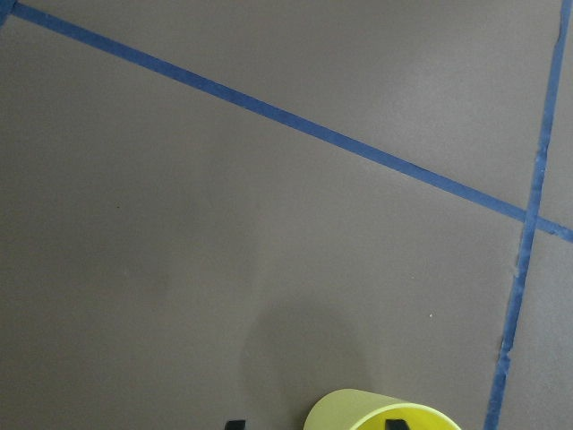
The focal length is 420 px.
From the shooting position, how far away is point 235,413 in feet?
0.82

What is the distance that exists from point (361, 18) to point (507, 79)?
124mm

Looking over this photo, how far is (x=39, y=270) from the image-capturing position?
243 mm

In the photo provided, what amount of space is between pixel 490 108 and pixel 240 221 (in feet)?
0.69

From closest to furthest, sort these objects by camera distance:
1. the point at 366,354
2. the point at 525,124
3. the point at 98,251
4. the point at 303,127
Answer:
the point at 98,251 < the point at 366,354 < the point at 303,127 < the point at 525,124

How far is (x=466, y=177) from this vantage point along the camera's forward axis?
308mm

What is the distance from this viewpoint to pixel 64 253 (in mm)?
247

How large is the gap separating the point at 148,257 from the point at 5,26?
0.571 ft

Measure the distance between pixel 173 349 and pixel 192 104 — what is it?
157 millimetres

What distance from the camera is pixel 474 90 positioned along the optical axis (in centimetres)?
31.8

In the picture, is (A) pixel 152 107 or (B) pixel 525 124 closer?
(A) pixel 152 107

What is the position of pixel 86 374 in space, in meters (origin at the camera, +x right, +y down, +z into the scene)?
(-0.115, 0.090, 0.238)

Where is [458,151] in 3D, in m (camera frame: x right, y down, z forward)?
(0.128, -0.049, 0.309)

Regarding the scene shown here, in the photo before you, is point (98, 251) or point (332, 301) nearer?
point (98, 251)

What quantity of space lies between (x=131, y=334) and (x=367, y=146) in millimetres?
199

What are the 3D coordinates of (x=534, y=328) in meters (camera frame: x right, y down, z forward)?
(0.177, 0.079, 0.298)

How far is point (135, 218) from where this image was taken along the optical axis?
0.847ft

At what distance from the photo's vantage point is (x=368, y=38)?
1.024 ft

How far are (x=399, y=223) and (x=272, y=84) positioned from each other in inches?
5.19

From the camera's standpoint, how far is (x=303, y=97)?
0.29m

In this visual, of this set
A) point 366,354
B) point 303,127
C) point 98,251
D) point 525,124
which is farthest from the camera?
point 525,124

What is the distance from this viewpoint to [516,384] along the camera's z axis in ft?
0.94
